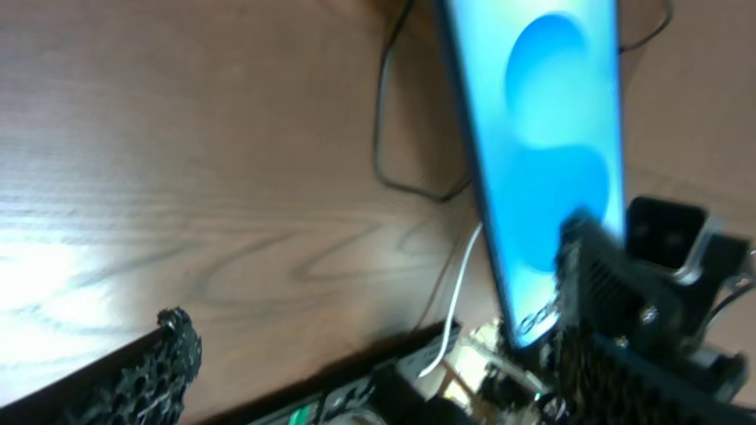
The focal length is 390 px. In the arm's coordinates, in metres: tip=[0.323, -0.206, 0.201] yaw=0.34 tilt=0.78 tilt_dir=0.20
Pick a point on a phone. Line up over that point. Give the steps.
Phone: at (532, 51)
Where the gripper would land: (131, 134)
Gap right in the picture ≈ 0.081 m
Gap up in the picture ≈ 0.059 m
Picture right, in the arm's axes = (cos(yaw), sin(yaw)) = (cos(0.34), sin(0.34)) = (0.943, 0.333)
Picture up, in the arm's axes = (-sin(yaw), cos(yaw)) = (-0.333, 0.943)
Move = gap right × picture right + gap up × picture up = 0.081 × (0.943, 0.333) + 0.059 × (-0.333, 0.943) = (0.057, 0.083) m
Target = tip + move = (0.323, -0.206) + (0.057, 0.083) = (0.380, -0.123) m
Length of the move = √(0.057² + 0.083²) = 0.101 m
Lined up to begin with (within 0.02 m)? 0.101 ≥ 0.02, so no
